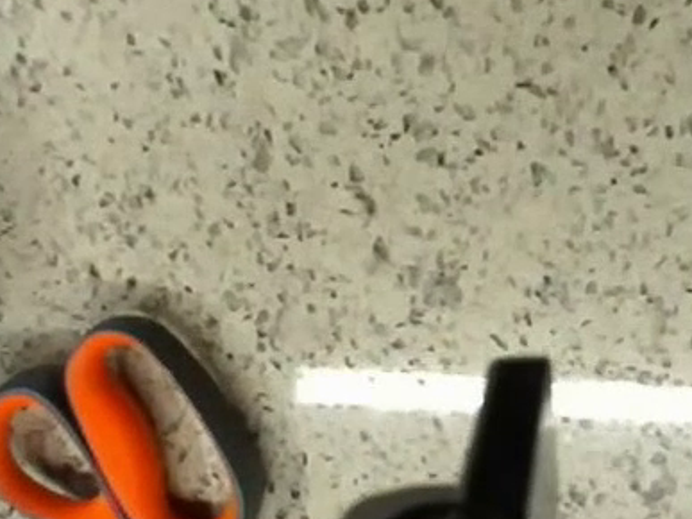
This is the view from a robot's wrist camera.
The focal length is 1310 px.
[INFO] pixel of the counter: (589, 77)
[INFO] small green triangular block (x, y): Small green triangular block not visible.
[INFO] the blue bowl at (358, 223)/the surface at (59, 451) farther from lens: Not in view.
